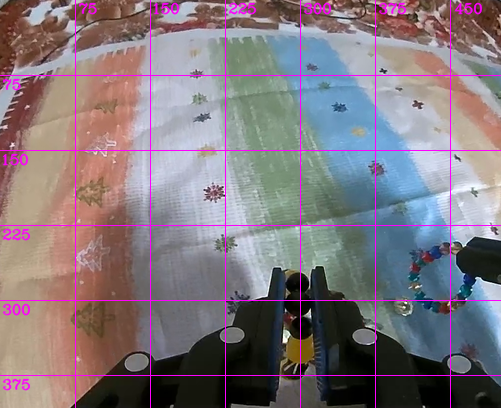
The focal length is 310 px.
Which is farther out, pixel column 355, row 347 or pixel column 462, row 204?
pixel column 462, row 204

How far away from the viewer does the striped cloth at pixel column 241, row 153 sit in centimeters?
34.7 centimetres

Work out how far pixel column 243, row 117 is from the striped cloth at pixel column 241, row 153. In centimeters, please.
6.2 centimetres

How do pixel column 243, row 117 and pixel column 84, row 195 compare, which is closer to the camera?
pixel column 84, row 195

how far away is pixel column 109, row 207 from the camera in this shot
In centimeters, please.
29.5 centimetres

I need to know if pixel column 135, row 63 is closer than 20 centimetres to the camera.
no

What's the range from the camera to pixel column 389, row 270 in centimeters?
27.1 centimetres

